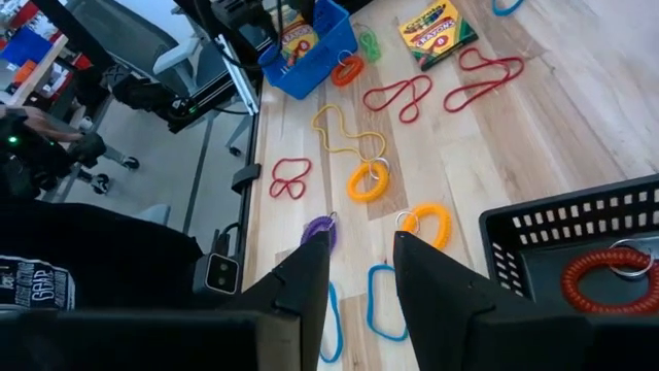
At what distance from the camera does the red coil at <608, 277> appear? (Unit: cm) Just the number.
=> 22.1
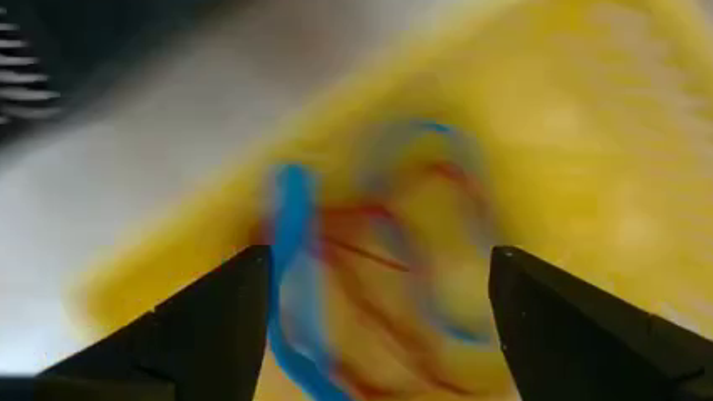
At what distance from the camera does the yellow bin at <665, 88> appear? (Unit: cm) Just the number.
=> 15.8
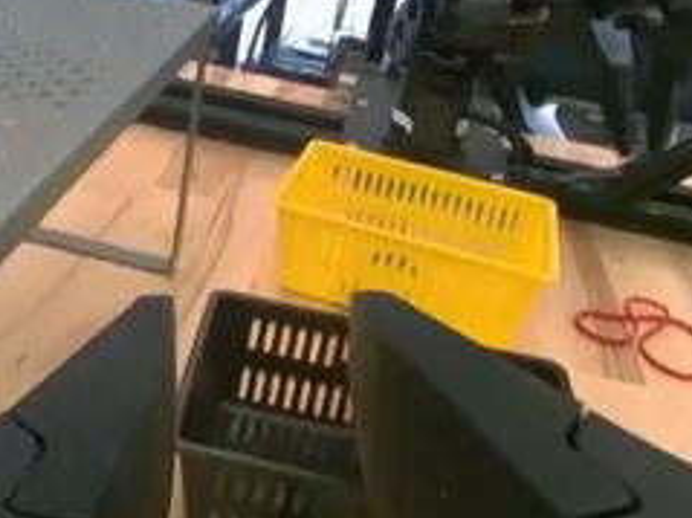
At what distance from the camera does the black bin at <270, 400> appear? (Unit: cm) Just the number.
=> 43.1
